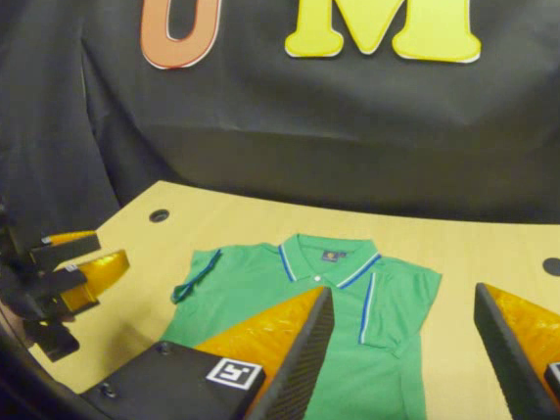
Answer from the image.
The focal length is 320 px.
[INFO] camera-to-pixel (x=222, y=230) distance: 67.0 cm.
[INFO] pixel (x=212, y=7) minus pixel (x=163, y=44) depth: -10.0 cm.
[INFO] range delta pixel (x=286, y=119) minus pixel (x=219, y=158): -13.8 cm.
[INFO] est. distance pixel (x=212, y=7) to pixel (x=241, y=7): 7.8 cm.
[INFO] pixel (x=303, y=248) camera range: 58.3 cm.
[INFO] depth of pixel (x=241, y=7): 50.8 cm.
